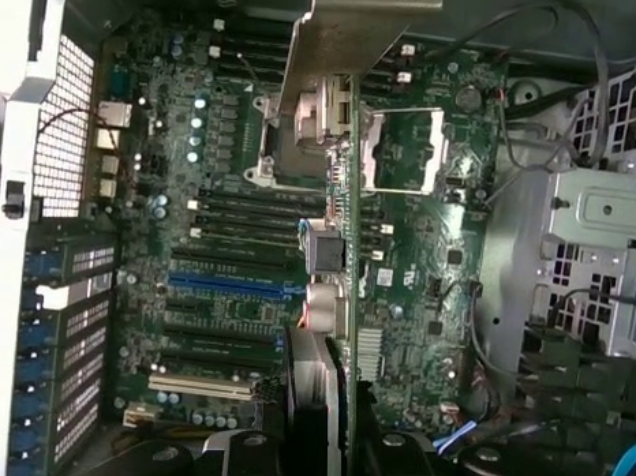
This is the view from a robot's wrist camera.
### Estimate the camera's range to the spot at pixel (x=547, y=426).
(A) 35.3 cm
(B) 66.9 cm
A

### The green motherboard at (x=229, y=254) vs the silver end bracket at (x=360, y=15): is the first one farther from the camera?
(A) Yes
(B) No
A

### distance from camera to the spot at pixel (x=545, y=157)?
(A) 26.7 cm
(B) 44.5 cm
B

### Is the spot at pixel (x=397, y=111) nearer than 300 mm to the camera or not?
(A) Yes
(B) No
B

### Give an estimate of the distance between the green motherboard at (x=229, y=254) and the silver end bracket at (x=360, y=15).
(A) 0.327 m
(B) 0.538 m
A

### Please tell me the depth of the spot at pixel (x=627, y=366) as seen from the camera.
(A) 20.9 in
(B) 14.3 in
B

